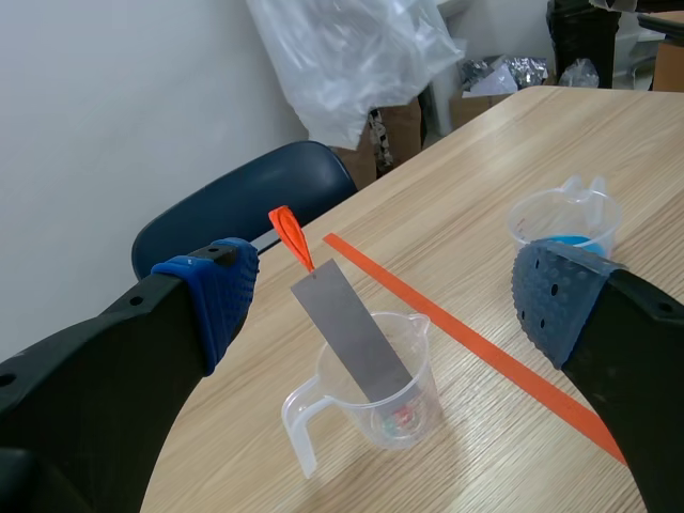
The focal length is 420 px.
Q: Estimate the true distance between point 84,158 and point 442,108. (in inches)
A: My estimate is 73.3 inches.
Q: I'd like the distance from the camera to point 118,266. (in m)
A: It's 1.055 meters away.
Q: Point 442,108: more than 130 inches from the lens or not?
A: No.
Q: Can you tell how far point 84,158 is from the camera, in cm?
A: Point 84,158 sits about 97.4 centimeters away.
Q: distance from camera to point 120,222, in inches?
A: 41.5 inches, roughly.
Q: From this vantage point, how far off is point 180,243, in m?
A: Approximately 0.746 meters.
